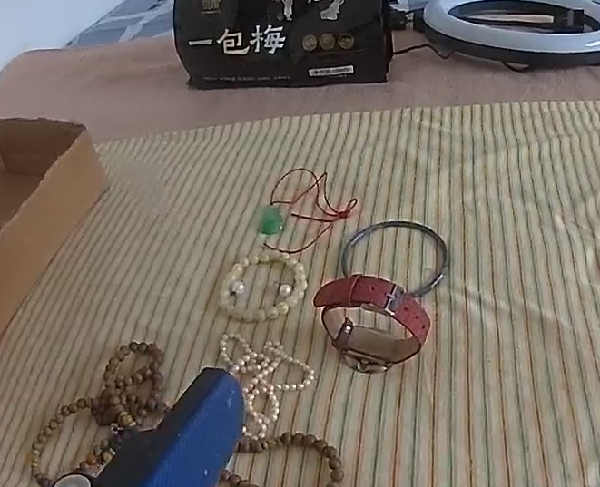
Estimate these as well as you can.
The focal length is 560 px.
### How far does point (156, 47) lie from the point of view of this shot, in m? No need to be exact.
0.74 metres

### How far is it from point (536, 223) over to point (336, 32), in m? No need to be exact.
0.30 metres

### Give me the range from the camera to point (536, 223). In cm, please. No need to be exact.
37 centimetres

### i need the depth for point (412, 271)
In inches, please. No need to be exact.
14 inches

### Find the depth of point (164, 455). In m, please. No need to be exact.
0.09 metres

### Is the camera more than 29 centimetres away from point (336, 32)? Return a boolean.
true

